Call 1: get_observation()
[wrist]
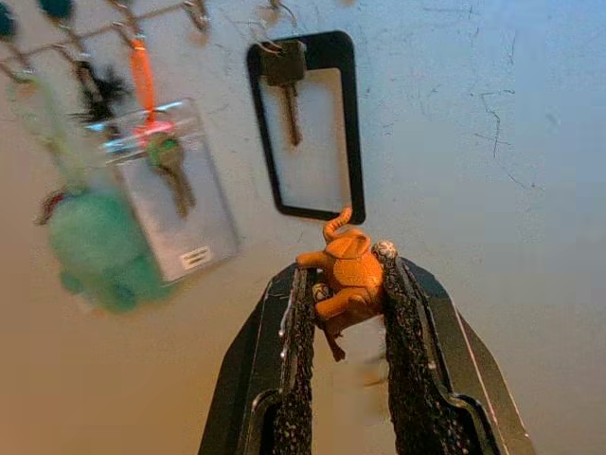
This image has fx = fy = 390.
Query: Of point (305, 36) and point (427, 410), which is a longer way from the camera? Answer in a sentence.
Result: Point (305, 36) is the more distant one.
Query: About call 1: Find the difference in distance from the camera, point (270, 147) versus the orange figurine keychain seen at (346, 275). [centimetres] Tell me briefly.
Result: Just about 13.1 cm.
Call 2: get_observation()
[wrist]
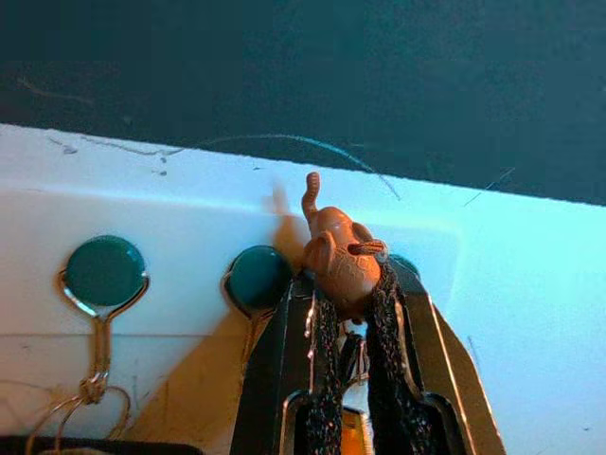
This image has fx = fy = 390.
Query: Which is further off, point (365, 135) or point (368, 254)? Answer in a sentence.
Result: Point (365, 135) is the farther one.
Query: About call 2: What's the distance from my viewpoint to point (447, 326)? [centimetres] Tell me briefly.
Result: Roughly 7.8 cm.
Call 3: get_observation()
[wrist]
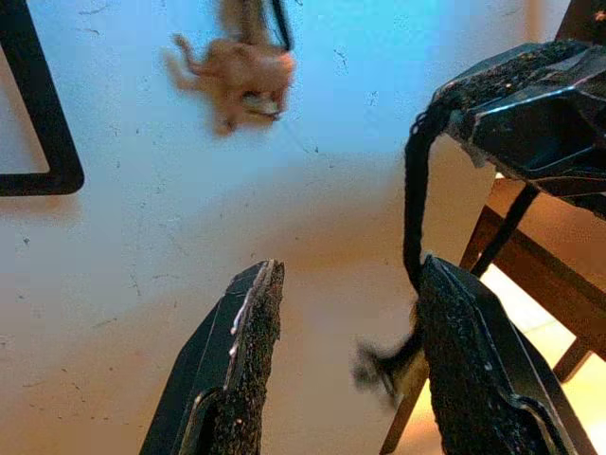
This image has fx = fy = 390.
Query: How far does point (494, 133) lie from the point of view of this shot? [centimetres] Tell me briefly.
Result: Maybe 8.9 cm.
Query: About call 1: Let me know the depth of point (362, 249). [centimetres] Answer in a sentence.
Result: I'd say 10.6 cm.
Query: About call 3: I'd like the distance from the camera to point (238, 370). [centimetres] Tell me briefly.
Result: Roughly 7.2 cm from the viewpoint.
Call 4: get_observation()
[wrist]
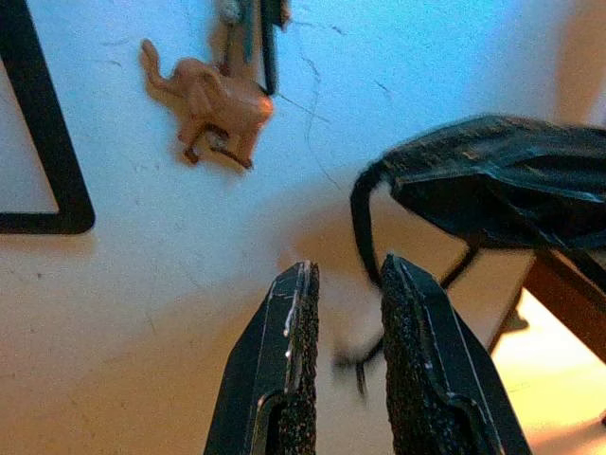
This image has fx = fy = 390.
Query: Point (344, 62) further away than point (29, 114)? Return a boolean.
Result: True
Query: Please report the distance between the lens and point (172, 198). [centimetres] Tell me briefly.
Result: Maybe 13.7 cm.
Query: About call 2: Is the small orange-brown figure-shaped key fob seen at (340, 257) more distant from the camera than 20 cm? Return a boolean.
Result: False
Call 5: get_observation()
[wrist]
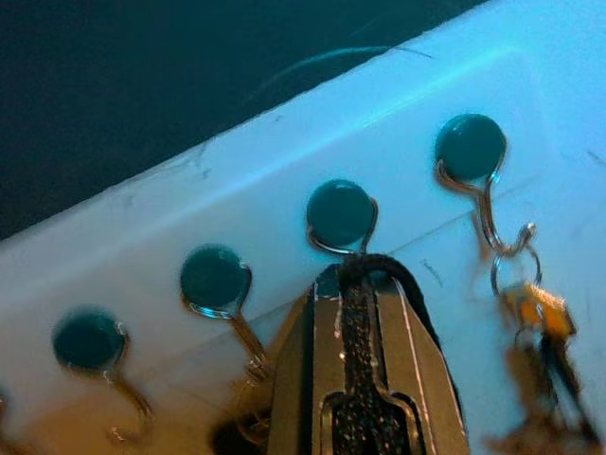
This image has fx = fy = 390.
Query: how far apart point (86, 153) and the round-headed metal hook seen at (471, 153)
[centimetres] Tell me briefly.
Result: Roughly 11.8 cm.
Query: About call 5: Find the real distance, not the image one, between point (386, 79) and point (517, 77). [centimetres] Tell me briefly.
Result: Just about 4.2 cm.
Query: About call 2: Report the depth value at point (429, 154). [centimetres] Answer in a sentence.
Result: Its depth is about 12.7 cm.
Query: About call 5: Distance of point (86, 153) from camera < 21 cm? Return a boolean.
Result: True
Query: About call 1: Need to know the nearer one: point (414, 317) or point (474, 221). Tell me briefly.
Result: Should be point (414, 317).
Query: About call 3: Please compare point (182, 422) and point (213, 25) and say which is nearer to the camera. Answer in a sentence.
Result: Point (182, 422) is closest.
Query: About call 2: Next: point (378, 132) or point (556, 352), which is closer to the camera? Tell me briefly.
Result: point (378, 132)
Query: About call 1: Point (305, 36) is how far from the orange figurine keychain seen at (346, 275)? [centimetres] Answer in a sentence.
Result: They're about 14.4 cm apart.
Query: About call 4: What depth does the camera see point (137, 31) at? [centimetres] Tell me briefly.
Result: Looks like 10.7 cm.
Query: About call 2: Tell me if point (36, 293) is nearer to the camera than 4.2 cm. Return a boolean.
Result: False
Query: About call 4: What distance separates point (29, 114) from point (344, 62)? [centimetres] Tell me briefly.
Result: About 9.4 cm apart.
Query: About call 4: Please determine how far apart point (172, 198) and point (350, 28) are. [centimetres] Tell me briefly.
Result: Close to 8.3 cm.
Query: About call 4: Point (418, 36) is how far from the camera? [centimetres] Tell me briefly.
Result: Around 12.9 cm.
